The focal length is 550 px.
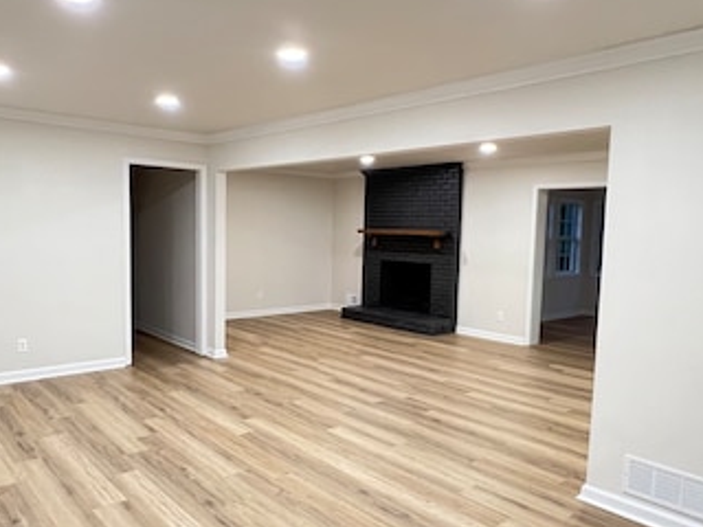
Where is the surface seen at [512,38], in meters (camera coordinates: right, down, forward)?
(0.78, -1.09, 2.76)

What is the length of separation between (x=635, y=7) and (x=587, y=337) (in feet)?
19.9

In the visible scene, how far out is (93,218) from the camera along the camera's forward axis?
5.28 metres

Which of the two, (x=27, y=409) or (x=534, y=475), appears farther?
(x=27, y=409)

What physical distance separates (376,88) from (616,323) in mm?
2116

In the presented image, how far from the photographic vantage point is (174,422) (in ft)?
13.2

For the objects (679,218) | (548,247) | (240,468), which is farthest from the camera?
(548,247)

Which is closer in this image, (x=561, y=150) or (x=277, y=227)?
(x=561, y=150)

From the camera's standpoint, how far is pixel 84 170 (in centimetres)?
518

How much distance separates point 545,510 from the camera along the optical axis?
2920mm

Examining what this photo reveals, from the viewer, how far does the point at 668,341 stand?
278 centimetres

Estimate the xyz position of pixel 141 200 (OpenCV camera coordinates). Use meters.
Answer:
(-2.72, -0.79, 7.08)

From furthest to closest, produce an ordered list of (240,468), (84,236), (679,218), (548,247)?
(548,247), (84,236), (240,468), (679,218)

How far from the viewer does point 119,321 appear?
217 inches

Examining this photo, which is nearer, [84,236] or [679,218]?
[679,218]

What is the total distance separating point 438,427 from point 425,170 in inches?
183

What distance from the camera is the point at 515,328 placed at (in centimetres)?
720

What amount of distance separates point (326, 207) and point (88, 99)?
17.5 feet

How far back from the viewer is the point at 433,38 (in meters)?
2.78

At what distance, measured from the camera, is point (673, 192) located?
2758mm

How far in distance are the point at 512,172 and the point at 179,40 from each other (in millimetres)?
5287

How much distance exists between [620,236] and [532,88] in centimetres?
99

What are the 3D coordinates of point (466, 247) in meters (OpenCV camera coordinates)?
(1.57, -0.21, 7.69)
